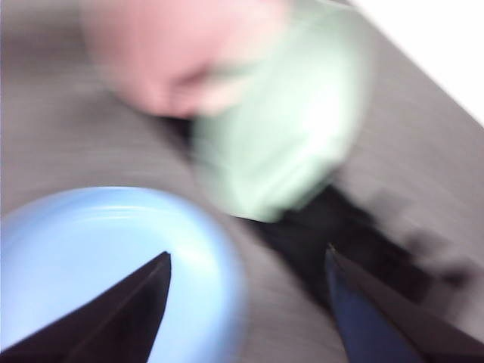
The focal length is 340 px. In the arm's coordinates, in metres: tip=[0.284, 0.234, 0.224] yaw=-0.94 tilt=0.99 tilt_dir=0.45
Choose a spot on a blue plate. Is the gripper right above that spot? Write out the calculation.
Blue plate: at (99, 250)
Where the gripper would land: (182, 345)
Offset right in the picture ≈ -0.080 m
Offset up in the picture ≈ 0.067 m
Picture right, in the arm's axes = (cos(yaw), sin(yaw)) = (cos(-0.94), sin(-0.94)) = (0.590, -0.808)
Picture up, in the arm's axes = (-sin(yaw), cos(yaw)) = (0.808, 0.590)
Move = offset right * picture right + offset up * picture up = -0.080 * (0.590, -0.808) + 0.067 * (0.808, 0.590) = (0.007, 0.104) m
Goal = tip + move = (0.284, 0.234) + (0.007, 0.104) = (0.291, 0.338) m
Distance to move = sqrt(0.007^2 + 0.104^2) = 0.104 m
Lined up (within 0.02 m)? 0.104 >= 0.02, so no
